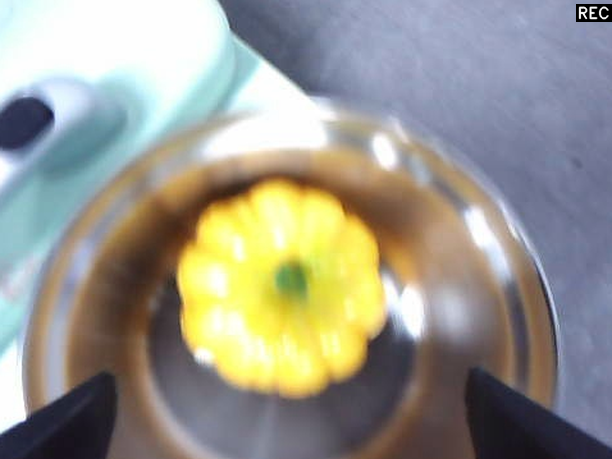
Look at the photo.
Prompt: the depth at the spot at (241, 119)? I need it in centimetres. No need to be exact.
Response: 16 centimeters.

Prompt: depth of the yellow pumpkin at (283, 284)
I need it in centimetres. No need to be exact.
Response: 20 centimeters.

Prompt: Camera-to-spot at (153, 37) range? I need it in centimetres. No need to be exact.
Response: 22 centimeters.

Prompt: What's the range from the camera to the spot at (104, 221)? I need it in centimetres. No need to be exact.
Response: 16 centimeters.

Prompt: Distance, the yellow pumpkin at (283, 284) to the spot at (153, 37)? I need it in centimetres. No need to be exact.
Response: 11 centimeters.

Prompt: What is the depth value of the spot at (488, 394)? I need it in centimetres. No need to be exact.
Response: 11 centimeters.

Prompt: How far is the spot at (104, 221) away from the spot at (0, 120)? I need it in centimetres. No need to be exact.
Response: 5 centimeters.

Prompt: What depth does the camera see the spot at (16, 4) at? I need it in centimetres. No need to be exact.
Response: 22 centimeters.

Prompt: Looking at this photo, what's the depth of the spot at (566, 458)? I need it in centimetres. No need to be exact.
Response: 8 centimeters.

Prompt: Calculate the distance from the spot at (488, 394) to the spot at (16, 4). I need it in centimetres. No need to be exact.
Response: 21 centimeters.

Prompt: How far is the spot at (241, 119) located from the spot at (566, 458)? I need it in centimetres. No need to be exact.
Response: 11 centimeters.

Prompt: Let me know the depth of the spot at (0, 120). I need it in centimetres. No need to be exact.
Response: 18 centimeters.

